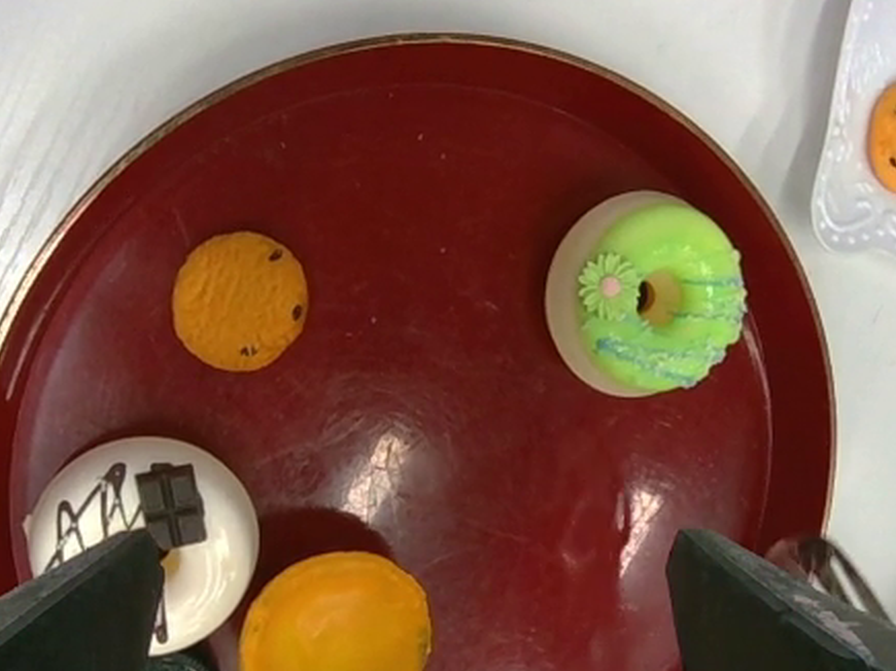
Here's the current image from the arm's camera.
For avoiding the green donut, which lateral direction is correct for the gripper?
left
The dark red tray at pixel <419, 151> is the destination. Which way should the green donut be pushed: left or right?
left
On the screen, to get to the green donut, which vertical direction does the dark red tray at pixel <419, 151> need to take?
down
